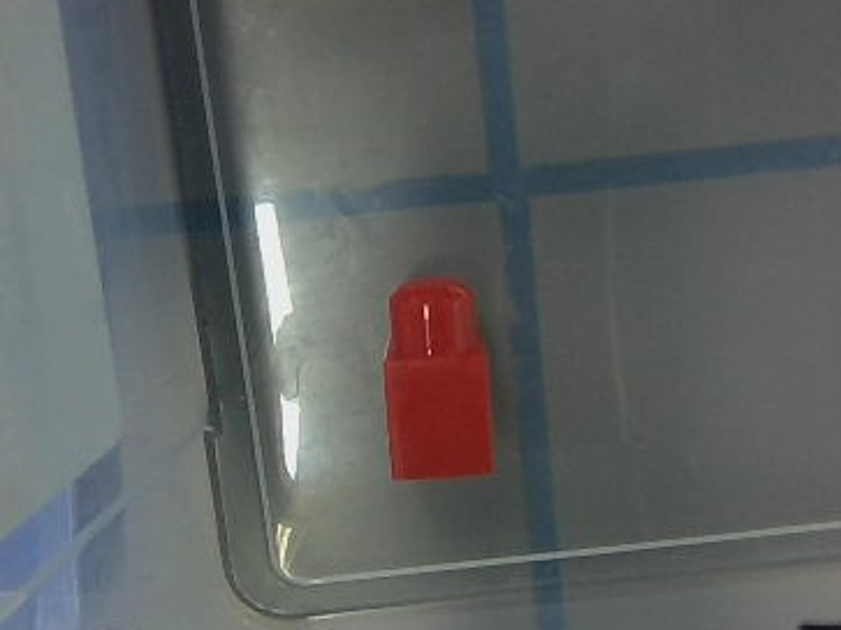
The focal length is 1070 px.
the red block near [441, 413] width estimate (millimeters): 31
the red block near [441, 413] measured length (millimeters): 59
